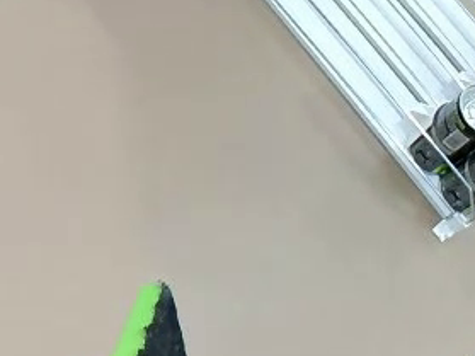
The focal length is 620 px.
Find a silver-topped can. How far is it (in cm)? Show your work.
Pixel: (472, 118)
Edge pixels: (444, 105), (471, 149)
Size in pixels = sqrt((471 - 444)^2 + (149 - 105)^2) = 52 px
Actual size: about 4.8 cm
Distance = focal length * actual size / size in pixels = 620 * 4.8 / 52 = 57.2 cm
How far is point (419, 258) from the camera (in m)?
0.608
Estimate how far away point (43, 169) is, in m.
0.539
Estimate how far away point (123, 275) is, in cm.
52.3
